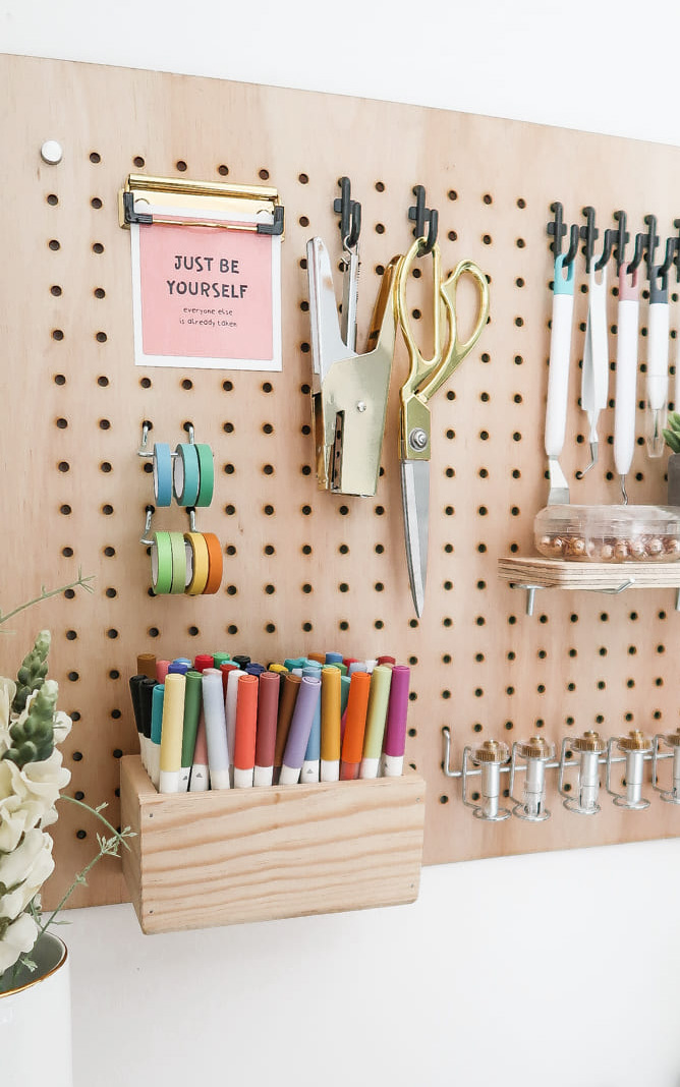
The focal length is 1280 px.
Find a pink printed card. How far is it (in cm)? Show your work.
Position in the image: (205, 294)
Edges: (146, 208), (270, 368)
Size in pixels = √((270 - 146)² + (368 - 208)²) = 202 px
Real size ≈ 12.1 cm
Depth = focal length · real size / size in pixels = 1280 · 12.1 / 202 = 76.7 cm
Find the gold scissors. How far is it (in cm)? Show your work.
Position in the image: (421, 398)
Edges: (417, 617), (438, 248)
Size in pixels = √((438 - 417)² + (617 - 248)²) = 370 px
Real size ≈ 22.6 cm
Depth = focal length · real size / size in pixels = 1280 · 22.6 / 370 = 78.2 cm
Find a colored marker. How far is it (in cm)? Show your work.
Position in the image: (216, 729)
Edges: (210, 669), (221, 788)
Size in pixels = √((221 - 210)² + (788 - 669)²) = 120 px
Real size ≈ 6.6 cm
Depth = focal length · real size / size in pixels = 1280 · 6.6 / 120 = 70.4 cm
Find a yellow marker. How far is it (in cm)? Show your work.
Position in the image: (330, 723)
Edges: (330, 781), (331, 666)
Size in pixels = √((331 - 330)² + (781 - 666)²) = 115 px
Real size ≈ 6.5 cm
Depth = focal length · real size / size in pixels = 1280 · 6.5 / 115 = 72.3 cm
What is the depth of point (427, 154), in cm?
80.8
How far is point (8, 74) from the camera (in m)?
0.727
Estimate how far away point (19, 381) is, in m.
0.739
